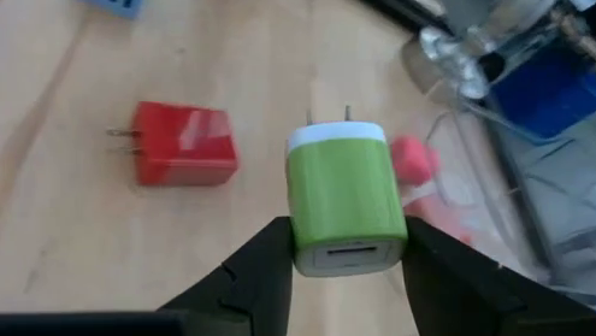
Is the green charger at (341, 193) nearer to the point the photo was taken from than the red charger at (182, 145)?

yes

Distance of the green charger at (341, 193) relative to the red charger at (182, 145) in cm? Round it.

16

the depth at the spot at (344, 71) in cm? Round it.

42

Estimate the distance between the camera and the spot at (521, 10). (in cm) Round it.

44

